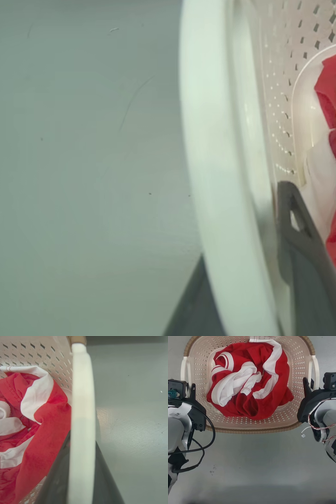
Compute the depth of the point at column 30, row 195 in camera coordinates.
26.7 cm

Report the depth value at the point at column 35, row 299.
26.0 cm

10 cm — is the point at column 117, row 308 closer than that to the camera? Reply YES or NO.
NO

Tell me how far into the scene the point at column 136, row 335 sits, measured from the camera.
23.5 cm

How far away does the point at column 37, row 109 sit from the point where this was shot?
27.1 cm

